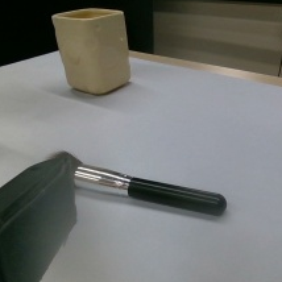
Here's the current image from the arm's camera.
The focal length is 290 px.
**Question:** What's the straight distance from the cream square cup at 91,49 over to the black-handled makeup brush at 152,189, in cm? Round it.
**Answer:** 25

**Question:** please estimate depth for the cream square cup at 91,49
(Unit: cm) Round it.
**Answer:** 41

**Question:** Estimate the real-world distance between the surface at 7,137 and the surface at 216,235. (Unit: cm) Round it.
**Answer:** 27

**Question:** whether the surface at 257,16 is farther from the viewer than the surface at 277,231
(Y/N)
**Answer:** Y

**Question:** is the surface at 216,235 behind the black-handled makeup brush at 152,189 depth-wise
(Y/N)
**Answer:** N

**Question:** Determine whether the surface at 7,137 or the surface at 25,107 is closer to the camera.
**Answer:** surface at 7,137

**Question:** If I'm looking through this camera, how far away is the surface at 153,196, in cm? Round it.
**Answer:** 23

